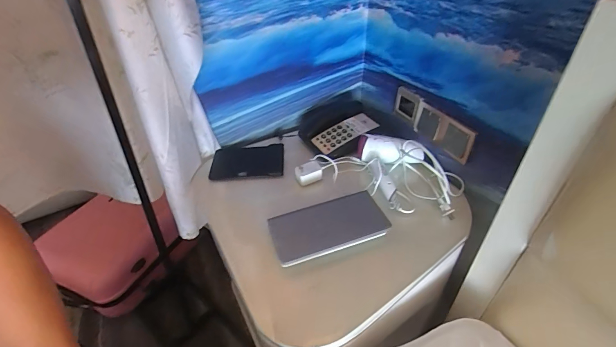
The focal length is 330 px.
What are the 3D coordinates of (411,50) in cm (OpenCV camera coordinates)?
(26.3, -31.2, 83.0)

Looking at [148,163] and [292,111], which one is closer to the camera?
[148,163]

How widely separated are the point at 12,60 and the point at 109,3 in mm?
254

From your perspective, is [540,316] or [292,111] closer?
[540,316]

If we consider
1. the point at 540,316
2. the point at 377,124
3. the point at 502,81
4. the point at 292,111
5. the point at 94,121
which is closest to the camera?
the point at 540,316

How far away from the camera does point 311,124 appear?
1.054 m

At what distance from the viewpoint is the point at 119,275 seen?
3.411 feet

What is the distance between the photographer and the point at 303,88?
3.202ft

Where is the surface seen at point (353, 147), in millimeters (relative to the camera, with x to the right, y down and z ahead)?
(121, -68, 874)

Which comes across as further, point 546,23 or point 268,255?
point 268,255

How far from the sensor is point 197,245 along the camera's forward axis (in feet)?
4.354

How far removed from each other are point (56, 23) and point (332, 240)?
62.2cm

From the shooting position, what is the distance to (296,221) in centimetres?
67.7

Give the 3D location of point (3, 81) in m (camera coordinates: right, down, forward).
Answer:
(-0.600, -0.182, 0.646)

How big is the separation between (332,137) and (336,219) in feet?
0.975

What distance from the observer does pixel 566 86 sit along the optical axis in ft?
1.308

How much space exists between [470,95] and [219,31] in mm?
586

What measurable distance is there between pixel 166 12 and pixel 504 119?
66.2 cm

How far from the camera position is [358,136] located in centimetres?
87.4

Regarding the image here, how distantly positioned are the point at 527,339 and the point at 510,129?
38.0 centimetres

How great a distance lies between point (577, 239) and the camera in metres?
0.495

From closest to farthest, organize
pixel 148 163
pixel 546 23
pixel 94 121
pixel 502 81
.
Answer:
pixel 546 23, pixel 502 81, pixel 94 121, pixel 148 163

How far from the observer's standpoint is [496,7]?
22.74 inches
